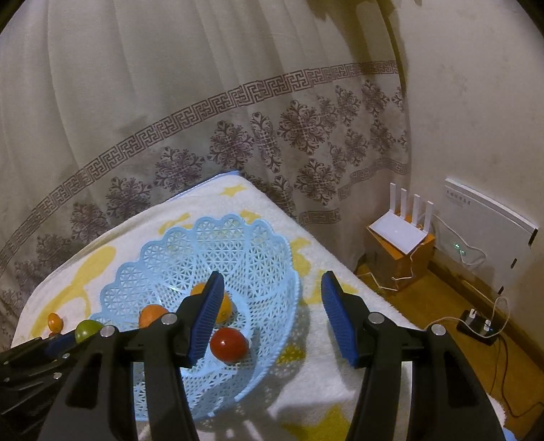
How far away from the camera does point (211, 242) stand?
242mm

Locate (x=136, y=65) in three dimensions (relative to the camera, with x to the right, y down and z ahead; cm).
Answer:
(-31.8, -36.4, 34.7)

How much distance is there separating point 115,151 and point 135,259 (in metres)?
0.30

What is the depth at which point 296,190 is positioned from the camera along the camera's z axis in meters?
0.61

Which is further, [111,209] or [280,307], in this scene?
[111,209]

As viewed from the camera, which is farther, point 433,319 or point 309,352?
point 433,319

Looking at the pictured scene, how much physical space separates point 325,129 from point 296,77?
0.15 metres

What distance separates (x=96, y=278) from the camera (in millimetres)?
312

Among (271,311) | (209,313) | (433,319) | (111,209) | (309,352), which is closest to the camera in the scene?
(209,313)

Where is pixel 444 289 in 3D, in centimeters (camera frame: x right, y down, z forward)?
(77.6, 30.9, 72.8)

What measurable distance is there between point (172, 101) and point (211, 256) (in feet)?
1.34

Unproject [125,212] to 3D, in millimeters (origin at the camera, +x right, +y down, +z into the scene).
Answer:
(-389, -21, 494)

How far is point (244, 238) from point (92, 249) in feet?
1.53

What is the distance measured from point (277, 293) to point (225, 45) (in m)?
0.49

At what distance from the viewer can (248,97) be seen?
16.37 inches

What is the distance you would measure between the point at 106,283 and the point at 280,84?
21.66 inches

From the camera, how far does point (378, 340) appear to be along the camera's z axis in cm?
6.3

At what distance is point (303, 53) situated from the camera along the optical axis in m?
0.41

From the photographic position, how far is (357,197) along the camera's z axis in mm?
801

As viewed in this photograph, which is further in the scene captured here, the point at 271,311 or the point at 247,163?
the point at 247,163

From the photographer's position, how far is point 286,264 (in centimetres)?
16.1

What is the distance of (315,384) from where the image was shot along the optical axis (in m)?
0.12

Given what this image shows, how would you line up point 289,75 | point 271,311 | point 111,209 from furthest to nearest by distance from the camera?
point 111,209, point 289,75, point 271,311
